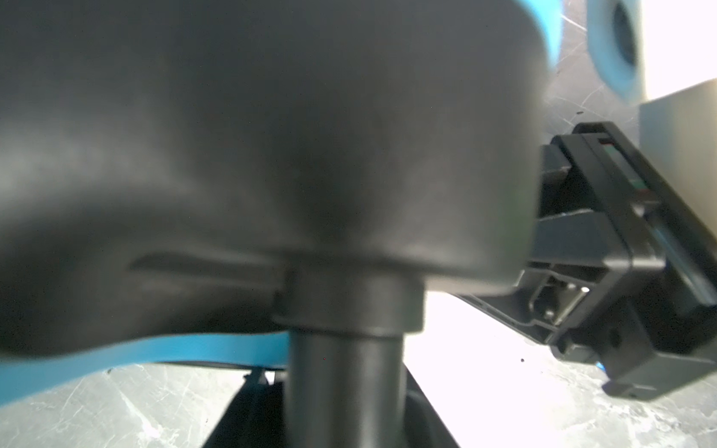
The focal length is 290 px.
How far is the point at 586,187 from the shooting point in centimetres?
12.4

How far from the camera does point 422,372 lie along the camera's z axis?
24.9 centimetres

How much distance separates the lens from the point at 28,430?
199mm

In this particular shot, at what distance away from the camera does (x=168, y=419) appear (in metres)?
0.215

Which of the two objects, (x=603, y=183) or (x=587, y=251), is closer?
(x=587, y=251)

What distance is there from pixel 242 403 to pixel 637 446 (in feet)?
1.162

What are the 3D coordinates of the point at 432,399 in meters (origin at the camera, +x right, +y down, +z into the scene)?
(0.060, 0.135, 0.248)

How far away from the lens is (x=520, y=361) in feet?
0.861

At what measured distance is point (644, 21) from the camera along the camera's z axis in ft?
0.231

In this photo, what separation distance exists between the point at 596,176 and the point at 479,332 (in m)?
0.171

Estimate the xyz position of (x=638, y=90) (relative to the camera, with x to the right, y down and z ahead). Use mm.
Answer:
(71, -32, 80)

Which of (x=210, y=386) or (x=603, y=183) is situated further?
(x=210, y=386)

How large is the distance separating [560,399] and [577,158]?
8.84 inches

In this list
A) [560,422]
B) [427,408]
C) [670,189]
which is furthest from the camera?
[560,422]

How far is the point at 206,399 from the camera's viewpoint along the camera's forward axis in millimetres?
221

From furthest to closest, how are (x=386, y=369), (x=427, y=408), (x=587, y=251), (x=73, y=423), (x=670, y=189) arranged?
(x=73, y=423)
(x=670, y=189)
(x=587, y=251)
(x=427, y=408)
(x=386, y=369)

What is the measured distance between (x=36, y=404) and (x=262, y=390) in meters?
0.279

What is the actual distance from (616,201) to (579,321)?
43 mm

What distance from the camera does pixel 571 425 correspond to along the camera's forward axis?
0.263m

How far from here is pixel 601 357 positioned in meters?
0.120

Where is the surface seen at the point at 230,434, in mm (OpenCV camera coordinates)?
(-28, 43, 62)

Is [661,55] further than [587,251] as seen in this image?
No

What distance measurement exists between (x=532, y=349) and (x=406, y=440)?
24.8cm
